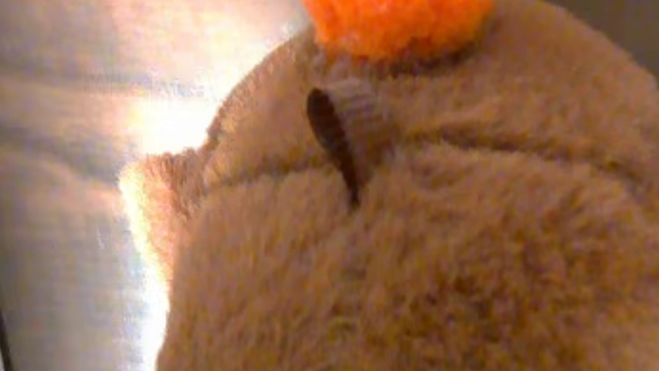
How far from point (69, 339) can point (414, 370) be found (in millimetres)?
111

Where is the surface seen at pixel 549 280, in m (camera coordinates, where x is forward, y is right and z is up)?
(0.052, 0.019, -0.008)

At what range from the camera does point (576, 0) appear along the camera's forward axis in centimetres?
9.3

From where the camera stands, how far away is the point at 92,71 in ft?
0.39

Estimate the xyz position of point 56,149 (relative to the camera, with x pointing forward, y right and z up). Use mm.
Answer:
(125, -51, 7)

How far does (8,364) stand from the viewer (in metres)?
0.15

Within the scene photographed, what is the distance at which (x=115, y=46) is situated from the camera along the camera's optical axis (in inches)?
4.53

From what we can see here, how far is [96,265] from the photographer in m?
0.13

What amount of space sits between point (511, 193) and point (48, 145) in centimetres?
9.9

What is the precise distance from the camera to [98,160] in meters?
0.12

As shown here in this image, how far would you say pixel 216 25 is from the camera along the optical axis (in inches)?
4.29

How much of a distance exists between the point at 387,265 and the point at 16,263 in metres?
0.11

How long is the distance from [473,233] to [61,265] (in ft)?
0.34

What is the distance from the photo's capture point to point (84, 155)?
124mm

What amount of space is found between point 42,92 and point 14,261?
38 mm

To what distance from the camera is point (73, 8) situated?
0.12 m

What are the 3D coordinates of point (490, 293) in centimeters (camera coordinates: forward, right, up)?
(5.2, 1.4, -0.9)

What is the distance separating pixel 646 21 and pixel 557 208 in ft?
0.18
